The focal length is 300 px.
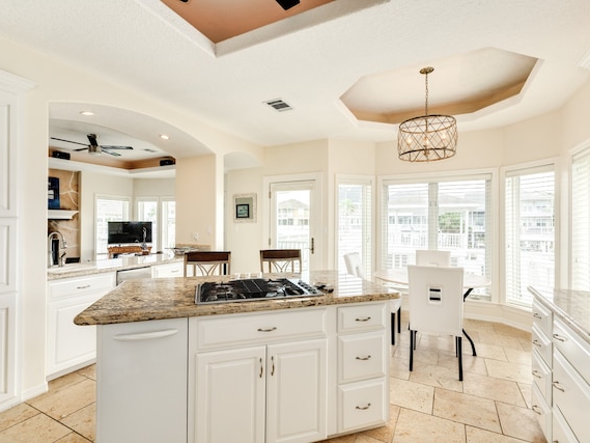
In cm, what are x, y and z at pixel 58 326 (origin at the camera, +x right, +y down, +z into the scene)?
(-198, 88, 256)

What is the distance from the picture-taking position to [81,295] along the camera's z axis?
108 inches

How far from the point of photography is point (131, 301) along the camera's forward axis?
64.7 inches

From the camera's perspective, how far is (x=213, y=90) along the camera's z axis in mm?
2999

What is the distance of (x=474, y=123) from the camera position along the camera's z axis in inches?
154

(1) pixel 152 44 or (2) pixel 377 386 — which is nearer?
(2) pixel 377 386

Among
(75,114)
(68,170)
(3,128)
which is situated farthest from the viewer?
(68,170)

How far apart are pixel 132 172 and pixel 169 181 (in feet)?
2.94

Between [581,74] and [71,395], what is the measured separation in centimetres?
498

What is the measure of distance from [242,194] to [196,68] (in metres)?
3.06

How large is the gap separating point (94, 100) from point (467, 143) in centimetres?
451

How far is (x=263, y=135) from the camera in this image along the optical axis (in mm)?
4510

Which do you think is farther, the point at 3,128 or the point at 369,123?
the point at 369,123

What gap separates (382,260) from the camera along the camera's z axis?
4794mm

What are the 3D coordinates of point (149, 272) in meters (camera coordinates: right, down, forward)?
(-1.62, 0.57, 3.40)

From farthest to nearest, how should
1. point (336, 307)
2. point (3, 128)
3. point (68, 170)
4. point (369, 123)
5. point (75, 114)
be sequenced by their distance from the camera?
point (68, 170)
point (369, 123)
point (75, 114)
point (3, 128)
point (336, 307)

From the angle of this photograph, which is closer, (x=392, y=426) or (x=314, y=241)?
(x=392, y=426)

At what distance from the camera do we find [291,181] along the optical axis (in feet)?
16.2

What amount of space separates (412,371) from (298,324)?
1.69m

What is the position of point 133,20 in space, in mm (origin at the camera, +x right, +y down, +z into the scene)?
(-1048, -1305, 1970)

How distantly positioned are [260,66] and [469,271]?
3.83 meters

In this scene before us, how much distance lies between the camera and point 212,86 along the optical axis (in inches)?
114

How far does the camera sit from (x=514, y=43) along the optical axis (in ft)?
7.07
